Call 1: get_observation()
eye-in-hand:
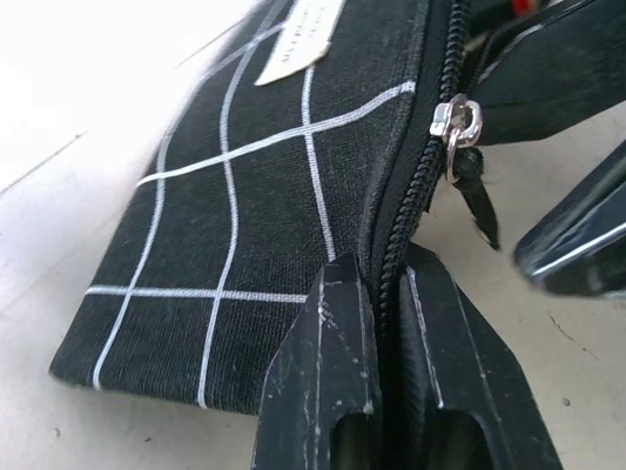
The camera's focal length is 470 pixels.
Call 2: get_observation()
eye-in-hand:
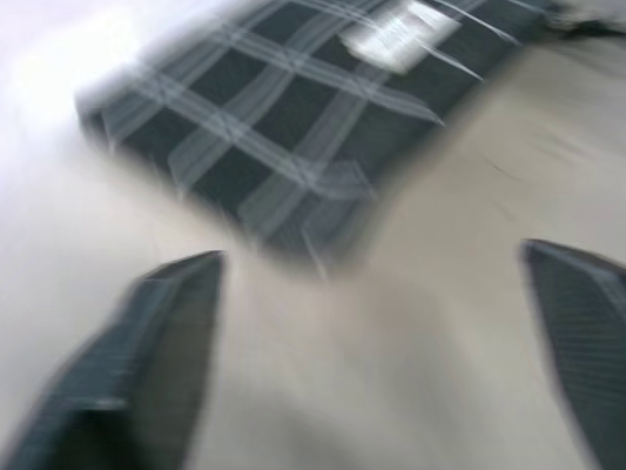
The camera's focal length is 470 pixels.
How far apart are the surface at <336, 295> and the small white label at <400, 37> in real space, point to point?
12.2 cm
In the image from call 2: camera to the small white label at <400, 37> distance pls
19.6 cm
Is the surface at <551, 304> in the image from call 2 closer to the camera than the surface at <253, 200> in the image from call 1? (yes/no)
Yes
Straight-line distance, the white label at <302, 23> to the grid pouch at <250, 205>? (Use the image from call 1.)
5.7 cm
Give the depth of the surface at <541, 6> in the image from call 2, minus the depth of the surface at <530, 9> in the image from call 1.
10.5 cm
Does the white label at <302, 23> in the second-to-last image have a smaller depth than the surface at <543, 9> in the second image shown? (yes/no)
Yes
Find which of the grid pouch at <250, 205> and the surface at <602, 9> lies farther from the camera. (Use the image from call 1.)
The grid pouch at <250, 205>
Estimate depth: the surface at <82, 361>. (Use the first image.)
14.1 cm
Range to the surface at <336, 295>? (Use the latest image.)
13.7 cm
